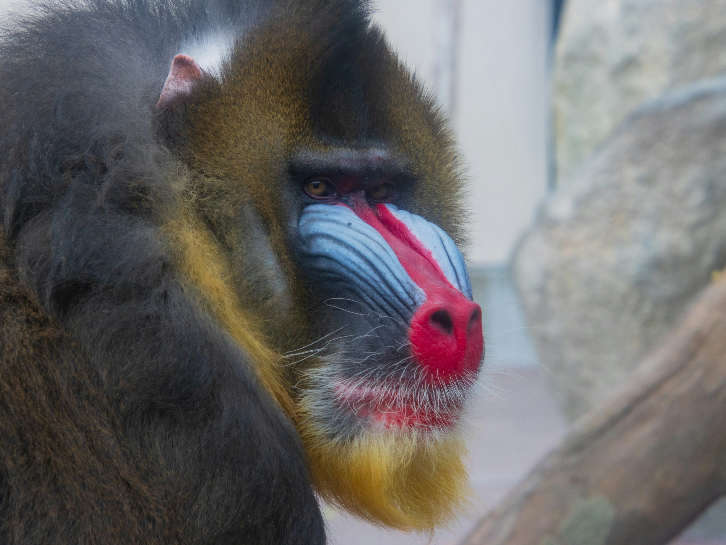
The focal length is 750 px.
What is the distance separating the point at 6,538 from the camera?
54.5 inches

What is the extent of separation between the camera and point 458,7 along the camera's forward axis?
8.87 metres

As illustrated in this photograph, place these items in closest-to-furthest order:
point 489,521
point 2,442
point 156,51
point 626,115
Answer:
point 2,442 < point 156,51 < point 489,521 < point 626,115

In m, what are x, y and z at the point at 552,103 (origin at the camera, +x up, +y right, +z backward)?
(1.81, 2.02, -7.99)

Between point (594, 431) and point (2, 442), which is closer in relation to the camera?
point (2, 442)

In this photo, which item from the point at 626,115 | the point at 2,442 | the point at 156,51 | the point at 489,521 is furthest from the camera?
the point at 626,115

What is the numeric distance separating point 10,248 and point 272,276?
1.71 ft

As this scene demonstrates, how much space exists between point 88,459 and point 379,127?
1.03 metres

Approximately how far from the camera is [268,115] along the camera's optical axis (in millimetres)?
1749

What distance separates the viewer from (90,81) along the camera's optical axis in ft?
5.24

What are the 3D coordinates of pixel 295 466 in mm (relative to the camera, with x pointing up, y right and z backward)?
(-385, -133, -1492)

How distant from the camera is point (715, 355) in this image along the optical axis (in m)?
3.46

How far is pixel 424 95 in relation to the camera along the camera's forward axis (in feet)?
6.98

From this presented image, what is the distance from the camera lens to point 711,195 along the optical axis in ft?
17.3

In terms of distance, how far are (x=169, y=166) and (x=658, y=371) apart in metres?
2.74

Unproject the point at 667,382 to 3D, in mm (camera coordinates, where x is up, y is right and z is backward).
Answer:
(-514, 1428, -3498)

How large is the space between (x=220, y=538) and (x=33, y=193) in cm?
75

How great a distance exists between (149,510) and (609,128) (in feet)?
21.4

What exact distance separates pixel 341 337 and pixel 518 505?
76.9 inches

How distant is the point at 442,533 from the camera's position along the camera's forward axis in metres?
2.53

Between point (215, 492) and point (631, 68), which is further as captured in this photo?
point (631, 68)

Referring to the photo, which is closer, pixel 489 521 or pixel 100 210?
pixel 100 210

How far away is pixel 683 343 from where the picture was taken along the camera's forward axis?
3.55 meters
